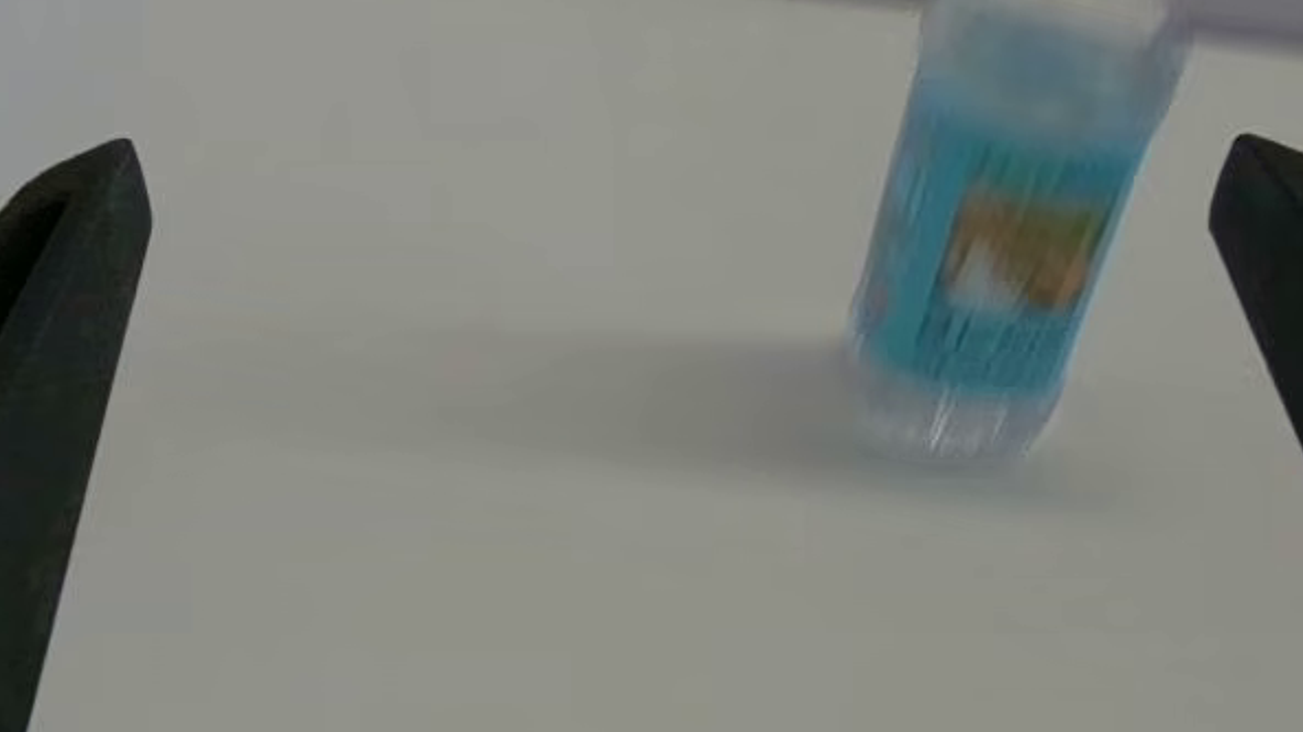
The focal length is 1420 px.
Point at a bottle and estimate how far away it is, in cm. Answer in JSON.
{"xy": [1055, 45], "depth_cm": 33.8}
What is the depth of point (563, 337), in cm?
43.4
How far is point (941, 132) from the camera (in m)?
0.360
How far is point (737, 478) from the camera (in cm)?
39.0
